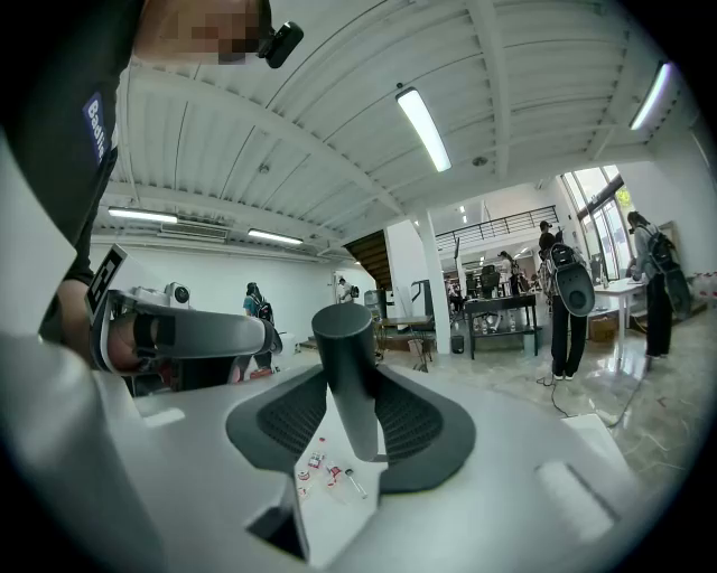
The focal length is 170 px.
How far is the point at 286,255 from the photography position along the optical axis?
4.446m

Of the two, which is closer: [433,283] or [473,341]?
[473,341]

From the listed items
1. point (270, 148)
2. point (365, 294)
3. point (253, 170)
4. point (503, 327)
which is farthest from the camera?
point (365, 294)

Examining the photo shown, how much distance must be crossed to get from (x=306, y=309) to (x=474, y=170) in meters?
5.326

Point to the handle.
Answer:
(342, 369)

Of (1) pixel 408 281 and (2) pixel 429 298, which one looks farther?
(1) pixel 408 281

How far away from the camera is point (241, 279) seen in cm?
378.6

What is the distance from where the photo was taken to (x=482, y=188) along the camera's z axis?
234.8 cm

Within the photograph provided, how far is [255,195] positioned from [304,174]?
2.957 feet

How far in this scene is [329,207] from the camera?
3.081m

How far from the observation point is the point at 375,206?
3253 mm

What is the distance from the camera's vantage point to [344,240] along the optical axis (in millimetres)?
4211

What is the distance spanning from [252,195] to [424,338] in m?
3.693

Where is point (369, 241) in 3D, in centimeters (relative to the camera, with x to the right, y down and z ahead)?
(32.3, -115.8, 464.6)

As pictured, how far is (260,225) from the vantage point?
3.248 m

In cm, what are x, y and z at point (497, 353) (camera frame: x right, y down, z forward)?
(217.9, 109.8, 207.6)

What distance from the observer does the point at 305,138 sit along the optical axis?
1420 mm

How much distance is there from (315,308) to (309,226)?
9.173 feet
